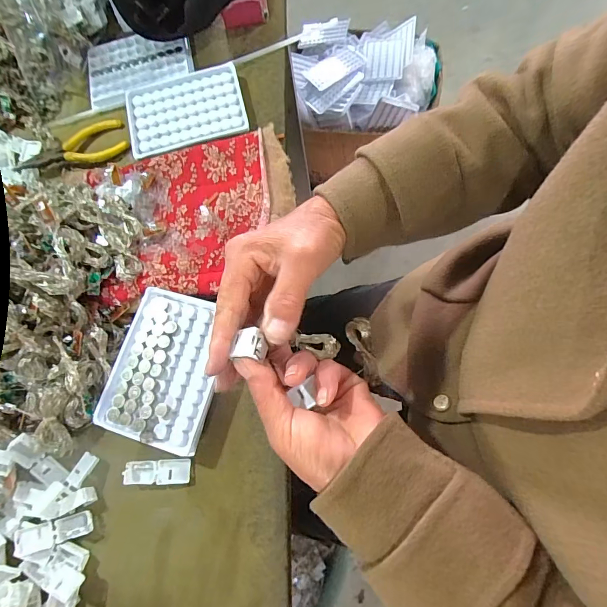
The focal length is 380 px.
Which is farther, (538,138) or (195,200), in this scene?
(195,200)

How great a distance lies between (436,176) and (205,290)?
0.717ft

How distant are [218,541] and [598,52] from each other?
425 mm

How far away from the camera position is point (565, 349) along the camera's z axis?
20.0 cm

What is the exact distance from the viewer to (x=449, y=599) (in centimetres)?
20.3

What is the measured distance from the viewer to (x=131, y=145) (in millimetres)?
421

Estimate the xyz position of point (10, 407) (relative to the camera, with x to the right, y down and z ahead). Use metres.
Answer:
(-0.248, 0.088, 0.316)

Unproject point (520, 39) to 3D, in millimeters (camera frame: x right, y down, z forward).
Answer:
(707, -860, 1244)

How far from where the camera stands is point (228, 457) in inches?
12.74

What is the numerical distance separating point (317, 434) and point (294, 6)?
1479 millimetres

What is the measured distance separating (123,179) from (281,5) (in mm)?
292

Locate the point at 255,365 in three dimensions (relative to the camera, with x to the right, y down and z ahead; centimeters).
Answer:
(-3.1, 4.0, 24.3)

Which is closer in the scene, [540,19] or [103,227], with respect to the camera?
[103,227]

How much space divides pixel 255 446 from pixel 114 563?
144 mm

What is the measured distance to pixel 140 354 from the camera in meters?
0.33

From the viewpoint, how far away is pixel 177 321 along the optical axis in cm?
34.2

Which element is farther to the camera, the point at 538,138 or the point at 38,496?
the point at 38,496

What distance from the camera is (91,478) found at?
32.6cm

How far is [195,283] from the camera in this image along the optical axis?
35.4 centimetres

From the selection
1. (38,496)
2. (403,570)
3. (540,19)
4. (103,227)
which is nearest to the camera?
(403,570)

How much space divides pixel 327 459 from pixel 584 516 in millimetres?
132

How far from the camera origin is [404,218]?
29.0 centimetres

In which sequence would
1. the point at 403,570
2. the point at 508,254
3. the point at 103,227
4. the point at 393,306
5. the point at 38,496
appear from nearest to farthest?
the point at 403,570 → the point at 508,254 → the point at 38,496 → the point at 103,227 → the point at 393,306
